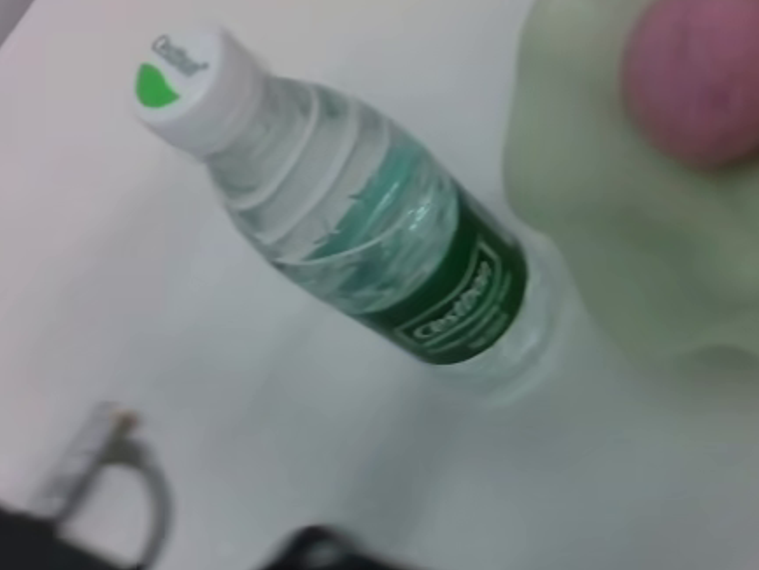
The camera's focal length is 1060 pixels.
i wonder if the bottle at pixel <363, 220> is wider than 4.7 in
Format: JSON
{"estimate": false}
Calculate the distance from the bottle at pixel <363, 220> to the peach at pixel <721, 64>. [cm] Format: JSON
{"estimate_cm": 12.8}
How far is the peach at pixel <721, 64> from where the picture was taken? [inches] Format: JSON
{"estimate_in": 13.5}
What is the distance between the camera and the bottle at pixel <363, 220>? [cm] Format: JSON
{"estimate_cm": 31.1}
